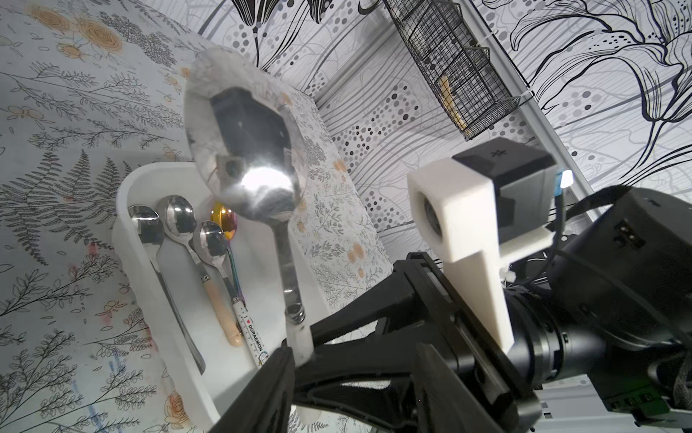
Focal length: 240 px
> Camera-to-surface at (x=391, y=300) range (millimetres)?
139 millimeters.
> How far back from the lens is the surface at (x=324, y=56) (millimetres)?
668 millimeters.
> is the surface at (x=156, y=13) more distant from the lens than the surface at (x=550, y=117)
No.
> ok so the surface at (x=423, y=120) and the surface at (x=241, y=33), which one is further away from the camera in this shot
The surface at (x=423, y=120).
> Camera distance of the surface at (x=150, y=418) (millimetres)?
196 millimeters.
